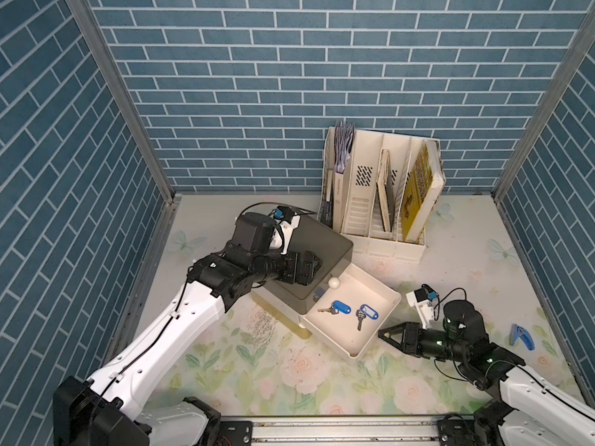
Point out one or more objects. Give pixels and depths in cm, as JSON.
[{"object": "yellow cover book", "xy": [423, 168], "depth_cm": 97.4}, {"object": "blue spine book", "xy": [342, 154], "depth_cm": 90.1}]
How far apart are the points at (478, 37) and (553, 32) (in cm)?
18.5
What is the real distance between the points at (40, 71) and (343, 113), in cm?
71.2
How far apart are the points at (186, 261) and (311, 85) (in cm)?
64.4
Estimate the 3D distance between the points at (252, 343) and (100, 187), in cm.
55.9
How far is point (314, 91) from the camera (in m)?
0.97
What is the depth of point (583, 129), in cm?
87.8
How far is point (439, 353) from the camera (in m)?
0.70
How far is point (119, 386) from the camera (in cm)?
40.8
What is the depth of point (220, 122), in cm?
105.1
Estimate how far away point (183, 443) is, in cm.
59.7
